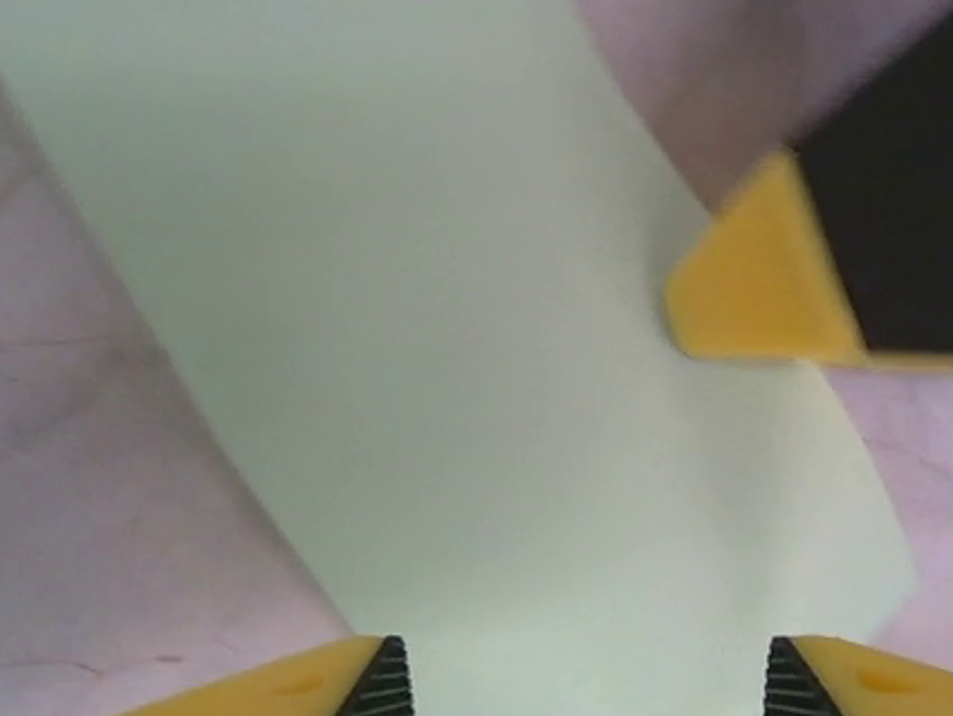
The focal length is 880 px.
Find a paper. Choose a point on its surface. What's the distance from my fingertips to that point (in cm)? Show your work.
Where the fingertips would meet: pixel (586, 682), depth ≈ 9.3 cm
Paper: pixel (294, 59), depth ≈ 14.7 cm
Ahead = object depth - fingertip depth = 14.7 - 9.3 = 5.4 cm
Right of the fingertips ≈ -4.9 cm
Down from the fingertips ≈ -8.4 cm
Total distance = sqrt(ahead^2 + right^2 + down^2) = sqrt(5.4^2 + (-4.9)^2 + (-8.4)^2) = 11.1 cm
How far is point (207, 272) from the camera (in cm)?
13.9
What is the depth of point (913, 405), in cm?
21.2
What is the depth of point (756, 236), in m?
0.144
